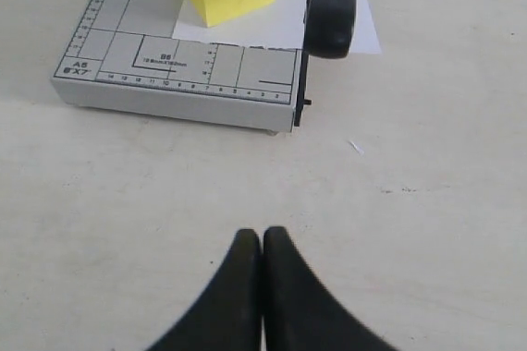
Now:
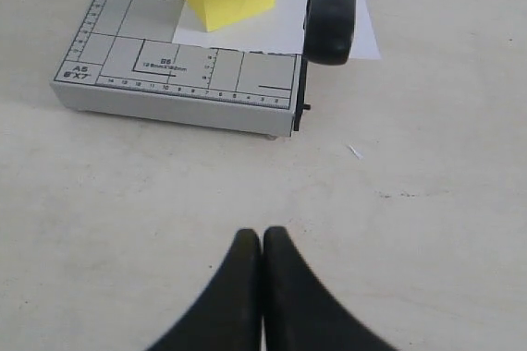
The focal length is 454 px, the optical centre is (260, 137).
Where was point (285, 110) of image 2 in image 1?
[285, 105]
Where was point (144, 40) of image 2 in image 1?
[144, 35]
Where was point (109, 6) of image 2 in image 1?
[109, 1]
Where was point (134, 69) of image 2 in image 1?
[134, 65]
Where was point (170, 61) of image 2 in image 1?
[170, 56]
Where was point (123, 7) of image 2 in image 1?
[122, 3]
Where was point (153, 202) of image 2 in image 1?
[153, 198]
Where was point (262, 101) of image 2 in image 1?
[262, 96]
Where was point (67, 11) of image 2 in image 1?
[67, 7]
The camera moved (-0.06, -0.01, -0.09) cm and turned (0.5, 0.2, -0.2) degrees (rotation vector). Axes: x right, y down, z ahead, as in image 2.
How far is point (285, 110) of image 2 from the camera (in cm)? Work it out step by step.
Same point in image 1: (285, 105)
Lens distortion: small
Corrected for the turn = (285, 105) rotated by (-0.5, -0.2, 0.2) degrees = (284, 109)
Shift in x = 284 - 285 = -1 px, too small to triangulate
Estimated depth ~ 32.2 cm
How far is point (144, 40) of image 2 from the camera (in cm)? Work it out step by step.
Same point in image 1: (144, 35)
Lens distortion: small
Corrected for the turn = (144, 35) rotated by (-0.5, -0.2, 0.2) degrees = (143, 39)
Shift in x = 143 - 144 = -1 px, too small to triangulate
Estimated depth ~ 35.8 cm
